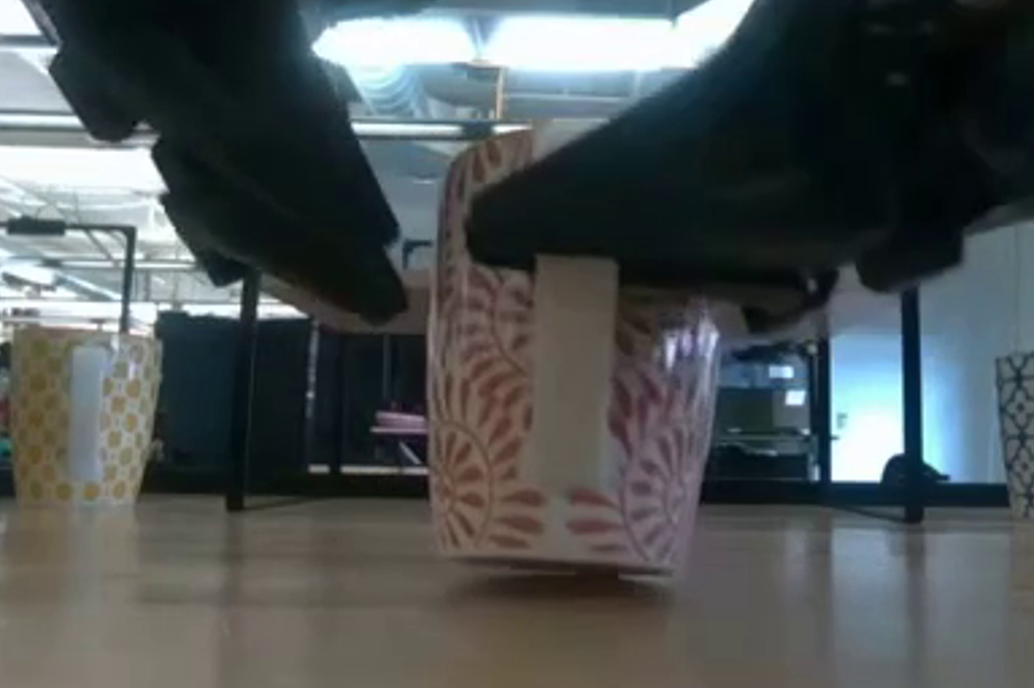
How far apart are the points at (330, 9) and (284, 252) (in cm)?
8.7
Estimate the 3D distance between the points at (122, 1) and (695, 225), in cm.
12.8
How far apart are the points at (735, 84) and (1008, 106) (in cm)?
5.2
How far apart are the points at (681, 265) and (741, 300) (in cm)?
3.2
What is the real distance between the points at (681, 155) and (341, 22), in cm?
15.9
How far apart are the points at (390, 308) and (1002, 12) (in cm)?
15.0
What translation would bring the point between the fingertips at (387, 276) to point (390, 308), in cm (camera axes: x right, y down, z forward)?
-0.2, 0.7, 1.2
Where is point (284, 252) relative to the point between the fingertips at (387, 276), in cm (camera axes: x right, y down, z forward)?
-3.1, -0.8, 1.9
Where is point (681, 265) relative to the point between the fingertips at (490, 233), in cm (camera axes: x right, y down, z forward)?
4.0, 0.7, -0.4
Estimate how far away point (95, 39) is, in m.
0.185
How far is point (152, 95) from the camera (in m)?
0.188
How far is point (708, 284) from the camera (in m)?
0.194
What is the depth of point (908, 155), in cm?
15.5
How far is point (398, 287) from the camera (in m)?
0.228
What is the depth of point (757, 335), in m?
0.263
